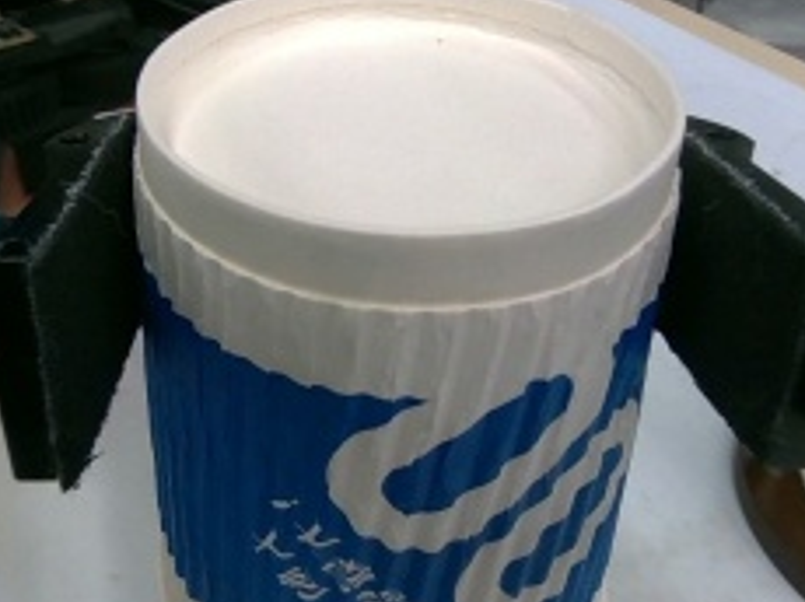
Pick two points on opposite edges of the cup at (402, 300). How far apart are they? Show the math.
True size ≈ 5.3 cm
Opposite edges: (152, 300), (652, 300)
Size in pixels = 652 - 152 = 500 px
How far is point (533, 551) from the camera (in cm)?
8.6
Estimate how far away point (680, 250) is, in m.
0.09
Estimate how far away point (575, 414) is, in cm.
7.9
